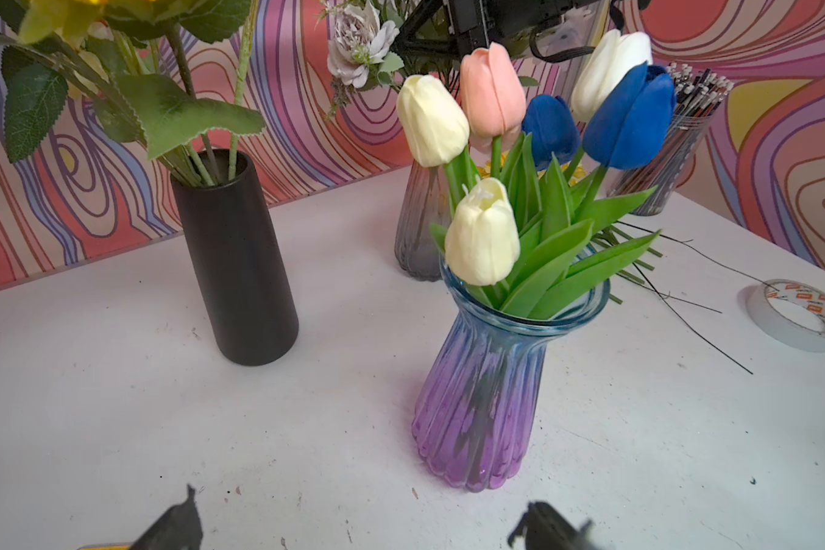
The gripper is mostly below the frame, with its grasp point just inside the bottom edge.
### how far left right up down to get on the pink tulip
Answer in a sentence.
Pointing the fingers straight at the pink tulip calls for a shift of 2.8 in right and 3.2 in up.

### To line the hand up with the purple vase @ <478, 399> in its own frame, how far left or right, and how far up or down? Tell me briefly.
Move 3.5 in right and 4.3 in down.

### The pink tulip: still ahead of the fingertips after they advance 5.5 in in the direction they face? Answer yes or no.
yes

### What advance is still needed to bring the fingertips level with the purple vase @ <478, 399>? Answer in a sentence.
The remaining forward travel before the fingers are even with the purple vase @ <478, 399> is 6.8 in.

